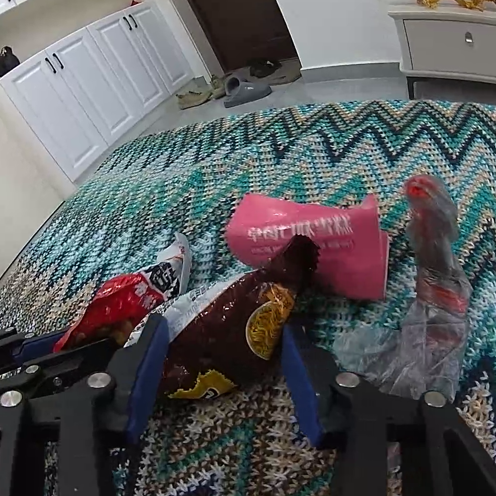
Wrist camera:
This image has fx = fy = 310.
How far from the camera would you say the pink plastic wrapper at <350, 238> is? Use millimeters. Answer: ~114 millimeters
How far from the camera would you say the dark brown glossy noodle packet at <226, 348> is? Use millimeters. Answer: ~108 millimeters
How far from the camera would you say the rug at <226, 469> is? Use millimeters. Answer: ~98 millimeters
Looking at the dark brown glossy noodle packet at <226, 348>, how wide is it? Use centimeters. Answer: ~3.1 centimeters
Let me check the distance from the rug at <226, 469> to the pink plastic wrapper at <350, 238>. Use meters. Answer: ~0.106 meters
